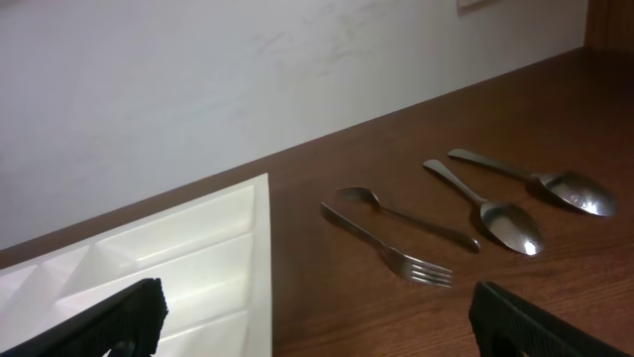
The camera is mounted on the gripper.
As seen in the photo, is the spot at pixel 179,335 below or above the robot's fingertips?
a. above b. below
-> b
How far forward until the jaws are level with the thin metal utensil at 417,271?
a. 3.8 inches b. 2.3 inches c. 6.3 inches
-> c
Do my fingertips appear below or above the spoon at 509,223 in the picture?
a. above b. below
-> b
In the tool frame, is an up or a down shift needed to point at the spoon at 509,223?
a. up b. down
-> b
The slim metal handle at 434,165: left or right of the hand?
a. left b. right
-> b
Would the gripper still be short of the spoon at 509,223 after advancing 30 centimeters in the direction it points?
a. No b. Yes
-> a
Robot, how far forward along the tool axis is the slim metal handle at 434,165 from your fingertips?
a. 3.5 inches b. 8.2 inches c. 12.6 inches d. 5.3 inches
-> c
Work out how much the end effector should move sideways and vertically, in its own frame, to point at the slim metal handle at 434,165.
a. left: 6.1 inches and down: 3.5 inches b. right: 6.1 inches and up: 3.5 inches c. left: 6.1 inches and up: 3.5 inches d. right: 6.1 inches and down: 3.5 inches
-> d
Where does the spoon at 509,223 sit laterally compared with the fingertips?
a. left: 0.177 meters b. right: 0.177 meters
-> b
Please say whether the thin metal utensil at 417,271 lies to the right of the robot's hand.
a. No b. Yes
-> b
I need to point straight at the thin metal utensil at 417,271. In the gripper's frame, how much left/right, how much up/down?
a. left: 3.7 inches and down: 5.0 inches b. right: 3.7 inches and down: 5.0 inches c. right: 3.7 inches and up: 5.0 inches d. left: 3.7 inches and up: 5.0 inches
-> b
